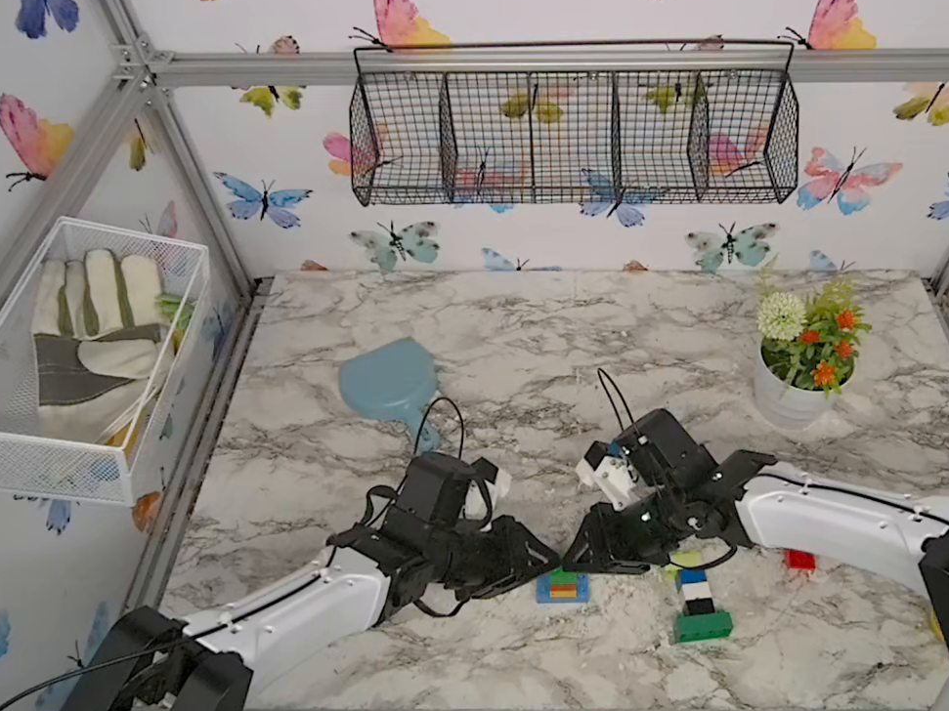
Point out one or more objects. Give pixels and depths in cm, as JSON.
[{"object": "green long lego brick", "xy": [691, 626], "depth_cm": 85.8}, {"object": "work glove white grey", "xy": [97, 326], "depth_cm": 78.5}]
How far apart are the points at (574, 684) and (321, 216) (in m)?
0.794
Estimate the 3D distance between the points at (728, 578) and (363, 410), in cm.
56.0
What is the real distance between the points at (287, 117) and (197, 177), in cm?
17.5
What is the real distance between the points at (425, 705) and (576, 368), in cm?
51.4
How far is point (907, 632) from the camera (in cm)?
87.3
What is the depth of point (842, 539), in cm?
56.2
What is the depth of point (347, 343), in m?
1.156
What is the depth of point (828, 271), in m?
1.253
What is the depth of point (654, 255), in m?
1.241
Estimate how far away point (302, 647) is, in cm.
52.9
